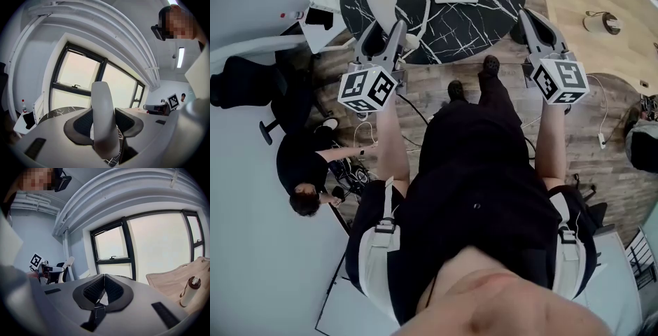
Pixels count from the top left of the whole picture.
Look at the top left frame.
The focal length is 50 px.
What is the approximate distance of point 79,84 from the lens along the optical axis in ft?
3.227

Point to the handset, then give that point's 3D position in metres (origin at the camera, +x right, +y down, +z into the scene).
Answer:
(102, 98), at (-0.004, 0.031, 0.104)

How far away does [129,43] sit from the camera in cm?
69.2

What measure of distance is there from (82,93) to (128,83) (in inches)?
60.04

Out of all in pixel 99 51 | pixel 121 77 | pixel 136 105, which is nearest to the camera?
pixel 99 51

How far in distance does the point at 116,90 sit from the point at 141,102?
1829 mm

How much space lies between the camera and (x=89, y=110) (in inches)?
3.44

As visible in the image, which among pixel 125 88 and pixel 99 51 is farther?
pixel 125 88

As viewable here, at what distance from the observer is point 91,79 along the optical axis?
1.098m

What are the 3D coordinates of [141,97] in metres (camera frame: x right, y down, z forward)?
(1.925, 0.674, 2.189)

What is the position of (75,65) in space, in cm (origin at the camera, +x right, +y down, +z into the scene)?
(-59.7, -39.1, 90.0)

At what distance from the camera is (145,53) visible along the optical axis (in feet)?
2.490

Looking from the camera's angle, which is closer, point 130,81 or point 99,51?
point 99,51

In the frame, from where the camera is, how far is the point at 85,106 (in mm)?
1069

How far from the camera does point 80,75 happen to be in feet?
3.186

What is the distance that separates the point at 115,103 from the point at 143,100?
68.14 inches

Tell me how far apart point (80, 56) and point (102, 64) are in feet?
1.698

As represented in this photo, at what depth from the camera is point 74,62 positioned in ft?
2.895
